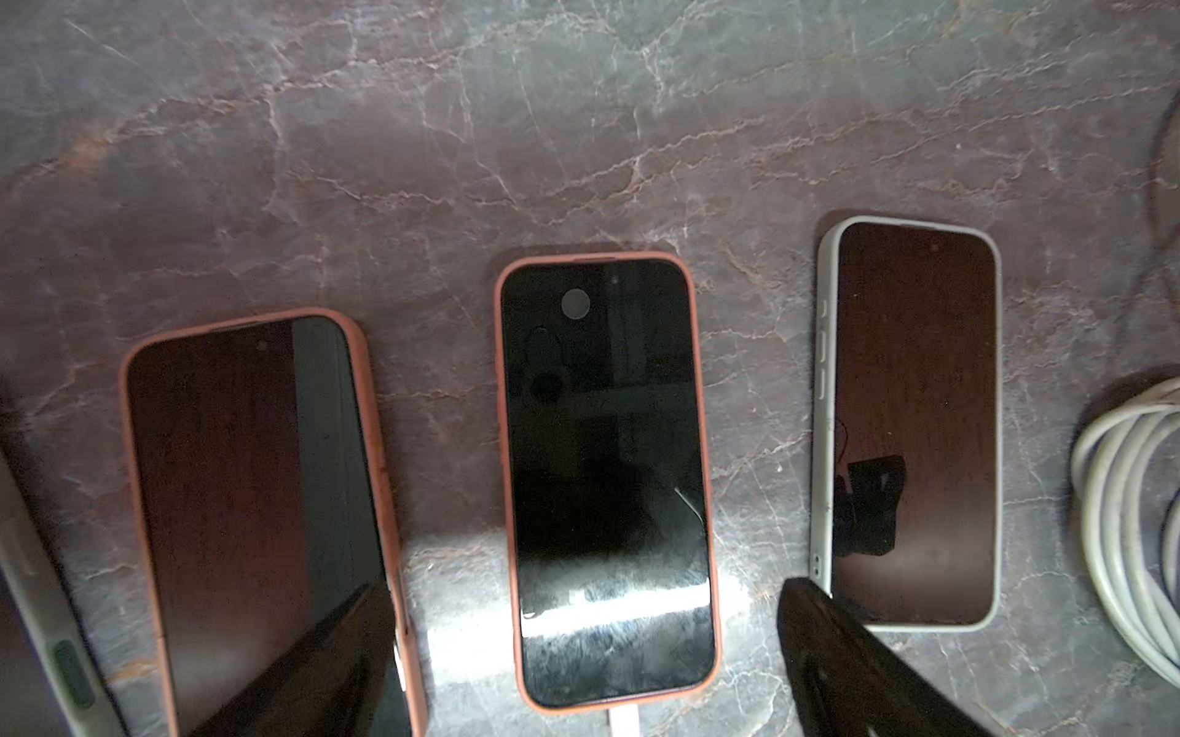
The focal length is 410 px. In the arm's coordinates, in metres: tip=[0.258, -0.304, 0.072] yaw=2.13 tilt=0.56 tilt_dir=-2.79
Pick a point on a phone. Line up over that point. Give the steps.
Phone: at (604, 451)
Going straight down, the gripper lands at: (567, 528)
Error right in the picture ≈ 0.014 m
Error up in the picture ≈ 0.026 m
Picture right, in the arm's axes = (cos(yaw), sin(yaw)) = (cos(2.13), sin(2.13)) = (-0.531, 0.848)
Picture up, in the arm's axes = (-sin(yaw), cos(yaw)) = (-0.848, -0.531)
Move = error right × picture right + error up × picture up = 0.014 × (-0.531, 0.848) + 0.026 × (-0.848, -0.531) = (-0.029, -0.002) m
Goal = tip + move = (0.258, -0.304) + (-0.029, -0.002) = (0.229, -0.306) m
Distance to move = √((-0.029)² + (-0.002)²) = 0.029 m
Lined up to begin with (within 0.02 m)? 0.029 ≥ 0.02, so no
